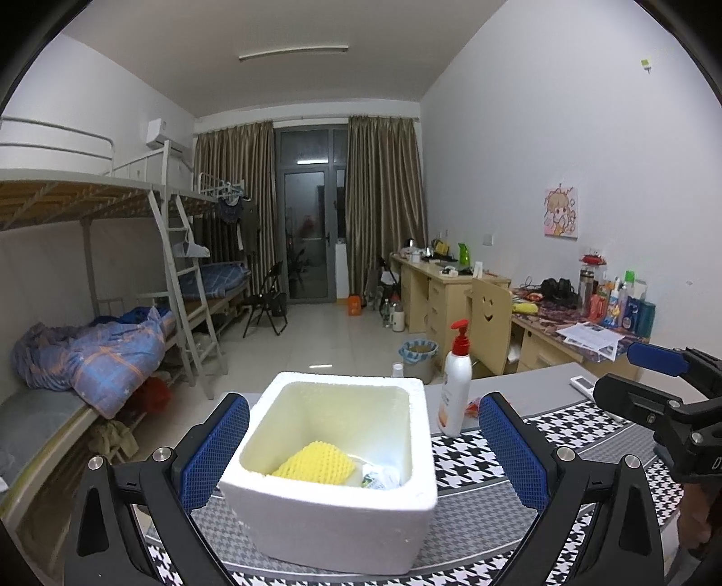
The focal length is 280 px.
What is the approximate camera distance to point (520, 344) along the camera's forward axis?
1.114 meters

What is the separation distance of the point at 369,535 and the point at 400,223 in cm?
387.7

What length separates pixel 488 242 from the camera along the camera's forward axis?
86.40 inches

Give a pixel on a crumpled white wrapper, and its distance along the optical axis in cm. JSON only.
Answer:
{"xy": [381, 478], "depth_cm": 31.6}

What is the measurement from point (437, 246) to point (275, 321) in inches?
83.75

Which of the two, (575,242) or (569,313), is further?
(575,242)

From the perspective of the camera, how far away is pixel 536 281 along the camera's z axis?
62.71 inches

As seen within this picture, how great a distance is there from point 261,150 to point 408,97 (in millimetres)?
2257

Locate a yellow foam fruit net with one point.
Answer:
[313, 464]

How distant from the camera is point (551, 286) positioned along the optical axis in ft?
3.968

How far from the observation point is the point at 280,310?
133.89 inches

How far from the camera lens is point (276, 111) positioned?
308.8 centimetres

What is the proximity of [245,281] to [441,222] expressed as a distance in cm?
260.4

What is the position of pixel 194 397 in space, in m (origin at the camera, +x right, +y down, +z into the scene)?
(-1.235, 0.613, 1.696)

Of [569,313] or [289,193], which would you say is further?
[289,193]

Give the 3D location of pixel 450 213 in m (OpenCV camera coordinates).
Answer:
(0.983, -1.140, 2.906)

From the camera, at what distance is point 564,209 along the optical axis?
122.8 cm

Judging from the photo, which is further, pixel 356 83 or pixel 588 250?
pixel 356 83

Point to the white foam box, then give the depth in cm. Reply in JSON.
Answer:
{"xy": [331, 496], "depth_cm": 16.1}

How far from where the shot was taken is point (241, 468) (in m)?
0.178
